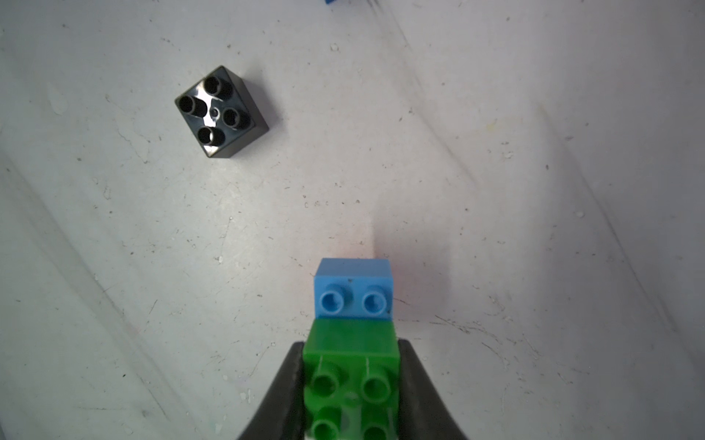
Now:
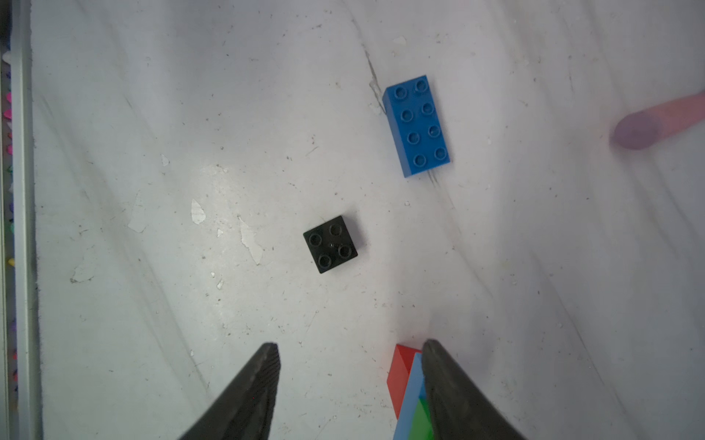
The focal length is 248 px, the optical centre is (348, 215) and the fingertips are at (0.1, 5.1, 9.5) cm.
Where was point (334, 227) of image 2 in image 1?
[210, 82]
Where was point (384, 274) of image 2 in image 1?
[312, 160]
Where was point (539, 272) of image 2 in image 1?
[550, 135]
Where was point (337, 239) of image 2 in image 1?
[216, 100]
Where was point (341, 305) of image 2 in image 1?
[261, 207]
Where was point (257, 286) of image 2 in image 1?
[152, 190]
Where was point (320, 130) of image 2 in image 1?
out of view
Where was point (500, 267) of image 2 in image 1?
[486, 133]
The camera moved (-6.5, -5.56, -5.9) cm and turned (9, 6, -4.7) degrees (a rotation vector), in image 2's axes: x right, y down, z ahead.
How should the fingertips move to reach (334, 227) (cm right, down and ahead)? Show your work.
Match in image 1: (210, 82)
Lens distortion: small
With the camera's turn undone = (210, 82) rotated by (-9, -6, 4.7) degrees = (196, 111)
Parallax in x = 196 − 334 = -138 px
Pixels from centre = 196 − 348 = -152 px
Depth = (focal length × move right − pixels from centre × move ahead) ÷ parallax = (248 × (-6.5) − (-152) × (-5.9)) ÷ (-138) = (-1612 − 896.8) ÷ (-138) = -2508.8 ÷ (-138) = 18.2 cm
Right of the camera = (x − centre x) × depth ÷ focal length = (334 − 348) × 18.2 ÷ 248 = -1.0 cm
Down from the camera = (y − centre y) × depth ÷ focal length = (227 − 215) × 18.2 ÷ 248 = 0.9 cm
From the fingertips = (right, down, depth) − fingertips = (-1.0, 0.9, 18.2) − (0.1, 5.1, 9.5) = (-1.1, -4.2, 8.7) cm
If I closed now, would that point be between the fingertips? no
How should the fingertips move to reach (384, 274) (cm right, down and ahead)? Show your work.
Match in image 1: (312, 160)
Lens distortion: small
With the camera's turn undone = (312, 160) rotated by (-9, -6, 4.7) degrees = (289, 195)
Parallax in x = 289 − 384 = -95 px
Pixels from centre = 289 − 348 = -59 px
Depth = (focal length × move right − pixels from centre × move ahead) ÷ parallax = (248 × (-6.5) − (-59) × (-5.9)) ÷ (-95) = (-1612 − 348.1) ÷ (-95) = -1960.1 ÷ (-95) = 20.6 cm
Right of the camera ≈ 3.0 cm
Down from the camera ≈ 4.6 cm
From the fingertips = (right, down, depth) − fingertips = (3.0, 4.6, 20.6) − (0.1, 5.1, 9.5) = (2.9, -0.5, 11.1) cm
If I closed now, would that point be between the fingertips? no
